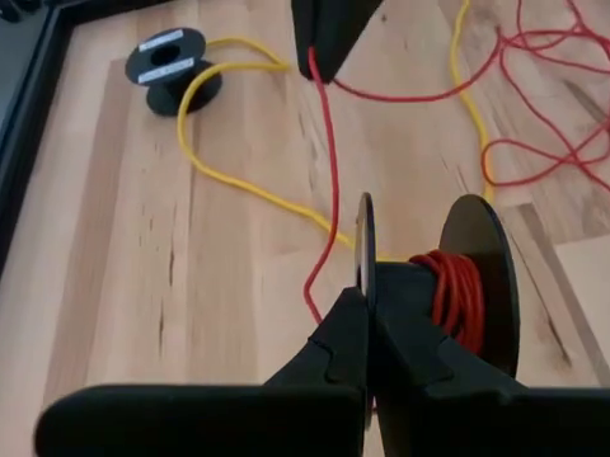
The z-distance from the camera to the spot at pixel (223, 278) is 10 in.
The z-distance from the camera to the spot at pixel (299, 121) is 12 in.
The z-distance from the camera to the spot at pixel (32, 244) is 12 in.
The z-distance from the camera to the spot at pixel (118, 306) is 11 in.
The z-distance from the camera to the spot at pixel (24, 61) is 16 in.
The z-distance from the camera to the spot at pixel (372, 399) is 3 in.
